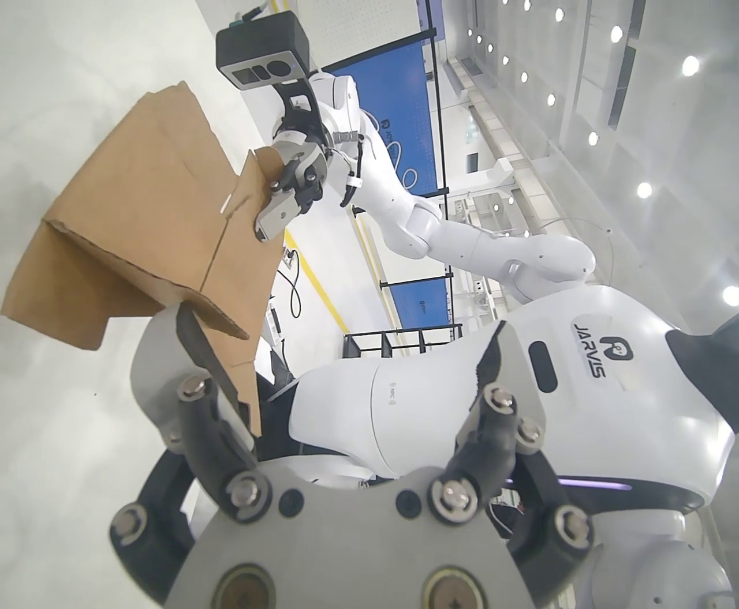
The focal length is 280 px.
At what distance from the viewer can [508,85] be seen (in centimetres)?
530.9

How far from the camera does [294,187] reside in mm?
244

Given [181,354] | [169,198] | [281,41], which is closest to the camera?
[181,354]

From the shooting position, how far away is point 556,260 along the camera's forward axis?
1.511ft

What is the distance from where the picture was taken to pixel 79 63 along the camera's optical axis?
0.815 feet

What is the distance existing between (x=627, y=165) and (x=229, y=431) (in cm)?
552.2

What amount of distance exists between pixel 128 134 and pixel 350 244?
324.8 centimetres

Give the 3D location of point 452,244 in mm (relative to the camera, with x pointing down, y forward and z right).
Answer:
(-134, 562, 203)

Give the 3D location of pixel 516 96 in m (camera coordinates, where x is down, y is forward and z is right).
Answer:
(-4.237, 5.183, 3.238)

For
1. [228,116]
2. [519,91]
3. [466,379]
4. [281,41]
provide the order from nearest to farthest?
[281,41] → [466,379] → [228,116] → [519,91]

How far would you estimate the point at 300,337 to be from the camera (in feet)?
6.27

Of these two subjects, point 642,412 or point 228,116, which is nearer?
point 642,412

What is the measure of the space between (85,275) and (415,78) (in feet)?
10.33

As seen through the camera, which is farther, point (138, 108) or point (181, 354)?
point (138, 108)

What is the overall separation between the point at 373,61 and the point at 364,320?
258.0cm

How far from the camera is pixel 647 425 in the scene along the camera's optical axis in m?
0.26

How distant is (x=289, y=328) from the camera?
1777mm

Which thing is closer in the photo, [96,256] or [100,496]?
[96,256]

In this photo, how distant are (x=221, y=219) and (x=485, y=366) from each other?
17.4 centimetres

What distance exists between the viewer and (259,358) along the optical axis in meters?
0.90

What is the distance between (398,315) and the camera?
4.96 meters

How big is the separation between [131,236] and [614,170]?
5675 mm

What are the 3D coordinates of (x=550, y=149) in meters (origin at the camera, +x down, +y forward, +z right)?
(-2.888, 4.739, 3.549)
